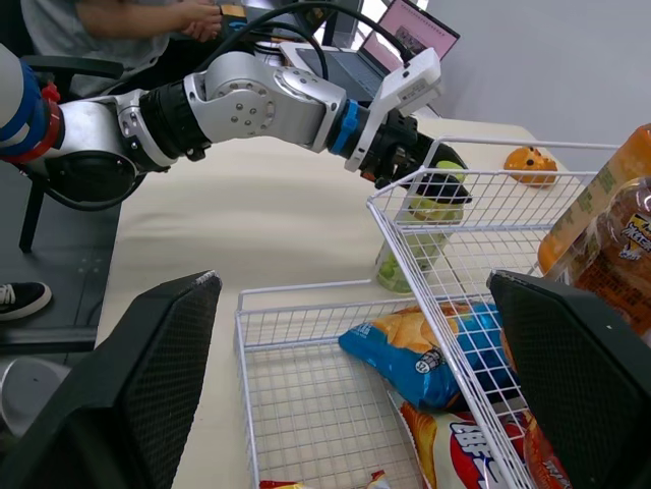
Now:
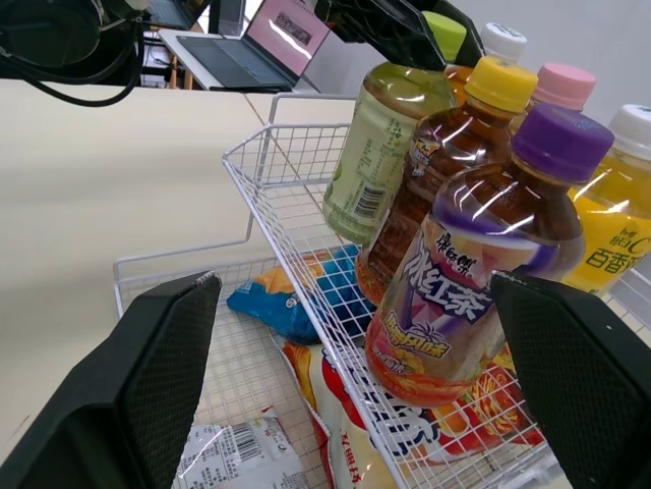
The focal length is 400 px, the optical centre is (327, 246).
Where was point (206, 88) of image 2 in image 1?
hidden
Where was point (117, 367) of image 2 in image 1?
on the gripper
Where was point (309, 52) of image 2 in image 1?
hidden
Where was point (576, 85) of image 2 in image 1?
out of view
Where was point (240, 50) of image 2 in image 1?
[355, 63]
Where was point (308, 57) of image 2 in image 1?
hidden
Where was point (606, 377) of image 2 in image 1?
on the gripper
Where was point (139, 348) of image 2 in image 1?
on the gripper
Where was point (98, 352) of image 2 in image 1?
on the gripper
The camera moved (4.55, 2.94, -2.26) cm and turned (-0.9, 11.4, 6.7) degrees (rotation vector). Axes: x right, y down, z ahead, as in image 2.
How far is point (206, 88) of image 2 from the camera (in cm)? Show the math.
Same point in image 1: hidden, so can't triangulate
Depth ≈ 98.6 cm
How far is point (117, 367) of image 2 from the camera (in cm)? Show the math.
Same point in image 1: it moves with the camera, so can't triangulate
Depth ≈ 6.0 cm
